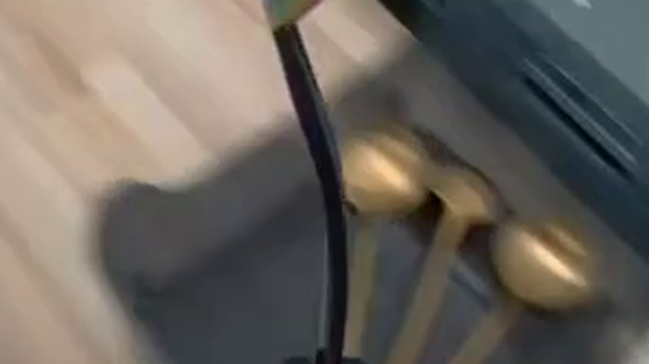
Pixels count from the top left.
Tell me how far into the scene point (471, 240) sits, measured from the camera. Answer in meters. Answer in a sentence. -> From the lens, point (471, 240) is about 0.314 m away.
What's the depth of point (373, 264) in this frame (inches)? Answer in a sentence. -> From the viewpoint of this photo, point (373, 264) is 11.7 in away.
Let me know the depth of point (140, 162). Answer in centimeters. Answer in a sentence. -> The distance between the lens and point (140, 162) is 30.2 cm.
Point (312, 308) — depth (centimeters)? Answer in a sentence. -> The estimated depth of point (312, 308) from the camera is 28.5 cm.
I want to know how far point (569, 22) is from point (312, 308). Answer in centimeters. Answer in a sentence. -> The real-world distance between point (569, 22) and point (312, 308) is approximately 156.7 cm.
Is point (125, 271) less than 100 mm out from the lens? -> no
